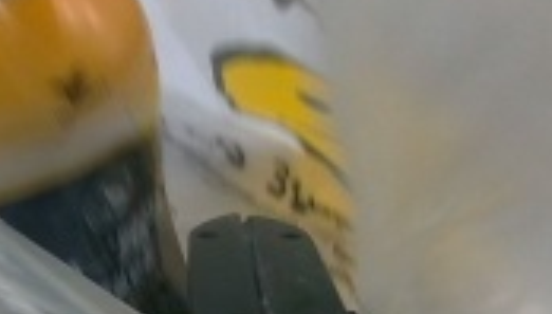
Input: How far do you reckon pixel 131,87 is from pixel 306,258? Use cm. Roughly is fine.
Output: 5
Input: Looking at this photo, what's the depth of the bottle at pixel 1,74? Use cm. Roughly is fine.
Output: 11
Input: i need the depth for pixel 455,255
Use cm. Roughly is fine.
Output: 25
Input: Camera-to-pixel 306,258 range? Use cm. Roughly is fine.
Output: 10
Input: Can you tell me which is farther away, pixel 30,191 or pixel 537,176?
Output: pixel 537,176
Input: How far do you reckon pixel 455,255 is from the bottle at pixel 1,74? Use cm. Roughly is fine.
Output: 19
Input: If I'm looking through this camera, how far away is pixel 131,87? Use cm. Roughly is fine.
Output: 12
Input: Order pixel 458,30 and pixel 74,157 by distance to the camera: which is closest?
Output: pixel 74,157
